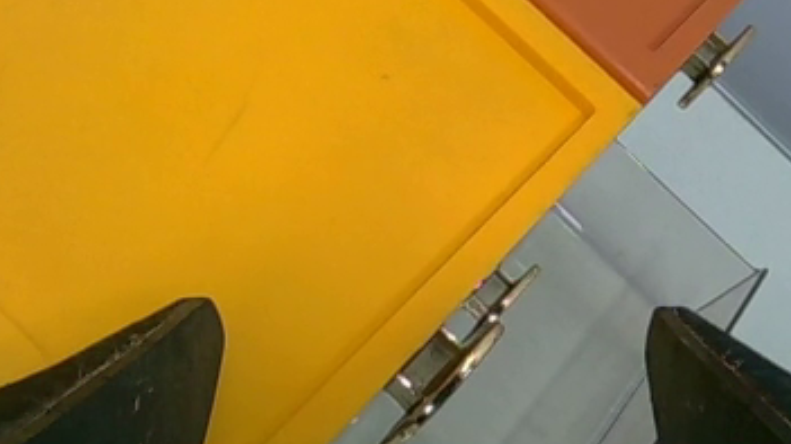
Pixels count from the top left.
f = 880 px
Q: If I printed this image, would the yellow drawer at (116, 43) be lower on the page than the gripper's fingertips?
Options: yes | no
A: no
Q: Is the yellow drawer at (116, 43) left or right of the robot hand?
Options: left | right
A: left
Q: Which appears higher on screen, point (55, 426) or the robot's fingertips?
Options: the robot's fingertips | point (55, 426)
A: the robot's fingertips
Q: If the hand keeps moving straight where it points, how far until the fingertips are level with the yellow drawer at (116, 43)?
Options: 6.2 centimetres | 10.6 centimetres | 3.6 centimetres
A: 6.2 centimetres
